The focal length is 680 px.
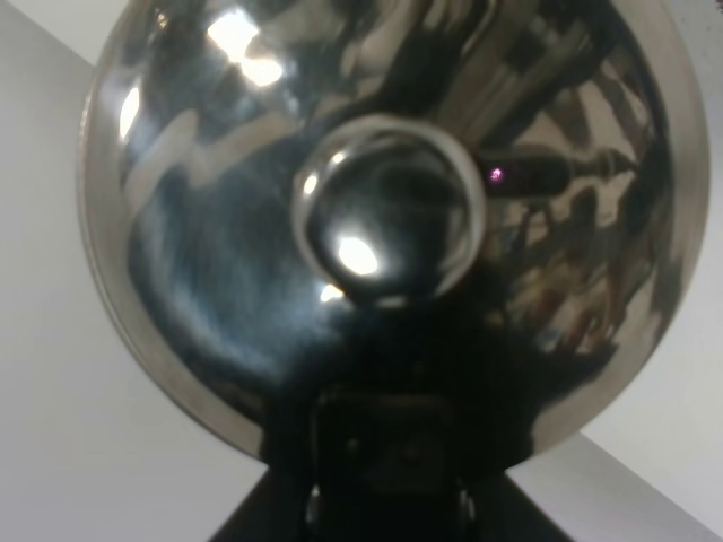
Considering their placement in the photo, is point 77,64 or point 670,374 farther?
point 77,64

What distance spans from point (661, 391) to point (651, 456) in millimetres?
88

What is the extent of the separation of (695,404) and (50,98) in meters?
0.449

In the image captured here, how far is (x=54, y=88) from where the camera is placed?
483 millimetres

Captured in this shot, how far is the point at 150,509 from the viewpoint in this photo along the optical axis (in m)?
0.418

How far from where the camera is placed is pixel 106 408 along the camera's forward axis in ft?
1.421

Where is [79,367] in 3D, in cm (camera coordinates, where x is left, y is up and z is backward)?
(18.2, -5.8, -43.7)

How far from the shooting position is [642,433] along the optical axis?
0.404 meters

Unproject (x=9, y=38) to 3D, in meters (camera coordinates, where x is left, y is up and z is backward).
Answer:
(0.248, 0.164, -0.479)

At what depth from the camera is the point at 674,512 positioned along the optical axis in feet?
1.476

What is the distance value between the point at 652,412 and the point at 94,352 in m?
0.338

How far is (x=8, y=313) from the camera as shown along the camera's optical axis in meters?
0.438

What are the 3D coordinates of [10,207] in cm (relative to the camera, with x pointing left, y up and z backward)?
(23.4, 4.5, -45.4)

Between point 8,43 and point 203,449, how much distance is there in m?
0.311

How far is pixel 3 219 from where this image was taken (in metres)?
0.451

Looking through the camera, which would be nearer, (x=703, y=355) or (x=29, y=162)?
(x=703, y=355)

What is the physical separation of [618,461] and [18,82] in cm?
48.0

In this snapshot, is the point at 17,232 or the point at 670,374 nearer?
the point at 670,374

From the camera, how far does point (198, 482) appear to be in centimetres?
42.7

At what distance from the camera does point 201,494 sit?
425mm

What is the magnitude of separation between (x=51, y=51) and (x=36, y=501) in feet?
0.992
